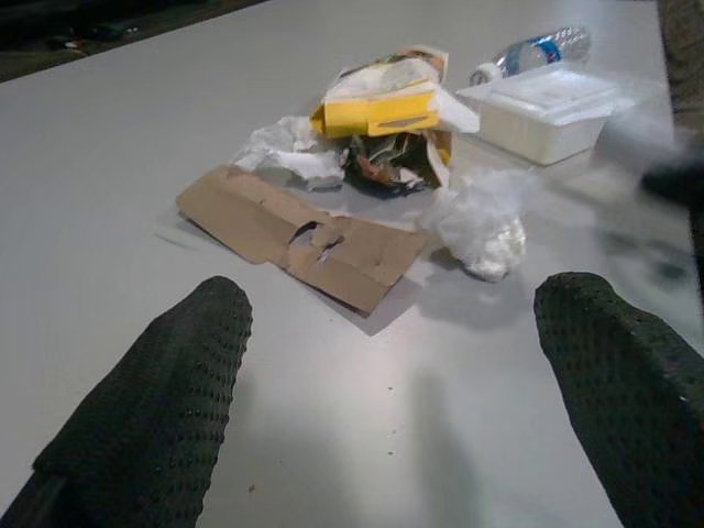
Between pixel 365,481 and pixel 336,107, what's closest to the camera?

In this photo, of pixel 365,481 and pixel 336,107, the one closer to the camera is pixel 365,481.

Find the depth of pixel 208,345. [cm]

The camera sees pixel 208,345 at a depth of 7.6 centimetres.

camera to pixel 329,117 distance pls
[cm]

From where the picture was taken, pixel 329,117 is about 29.1 centimetres away.

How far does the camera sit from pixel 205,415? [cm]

Looking through the camera, pixel 205,415 is about 7.4 centimetres away.

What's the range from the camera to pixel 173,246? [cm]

The photo places pixel 173,246 at a depth of 26.3 centimetres.

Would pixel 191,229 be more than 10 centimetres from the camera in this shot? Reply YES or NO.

YES.

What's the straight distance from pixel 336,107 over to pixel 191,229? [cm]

The distance of pixel 336,107 from pixel 191,229 is about 12.0 centimetres.

